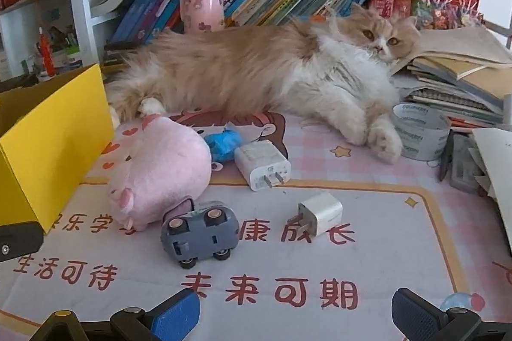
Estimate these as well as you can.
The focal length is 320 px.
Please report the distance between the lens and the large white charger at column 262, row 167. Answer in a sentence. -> It's roughly 30.2cm from the lens.
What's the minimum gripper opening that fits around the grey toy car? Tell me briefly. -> Something like 6.2cm.
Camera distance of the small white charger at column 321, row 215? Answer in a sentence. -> The camera is 25.7cm from the small white charger at column 321, row 215.
